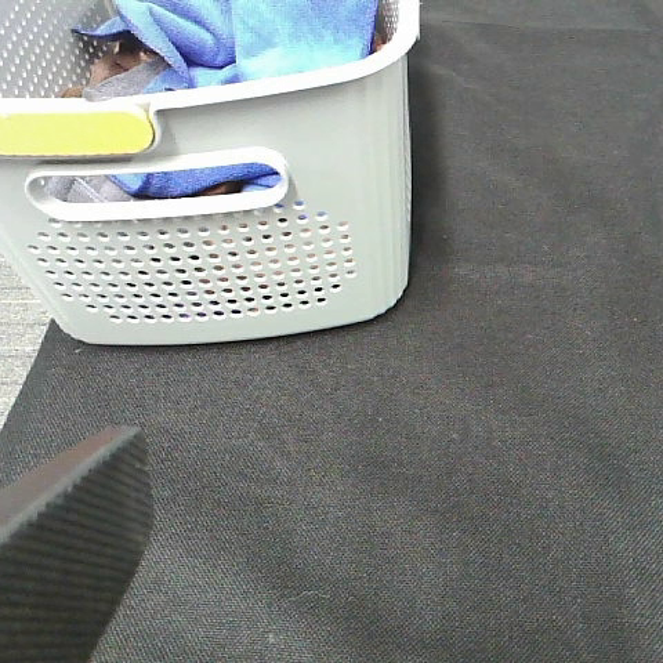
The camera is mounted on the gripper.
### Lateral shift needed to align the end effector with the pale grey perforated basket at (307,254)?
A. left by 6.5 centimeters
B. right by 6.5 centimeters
A

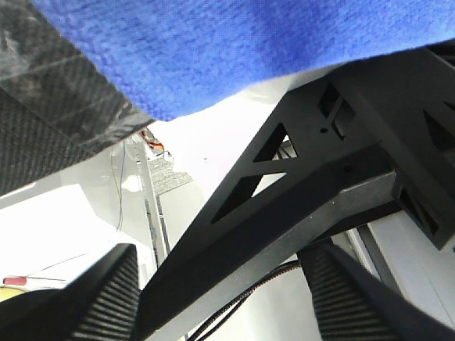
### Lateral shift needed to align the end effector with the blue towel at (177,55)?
left by 1.2 centimeters

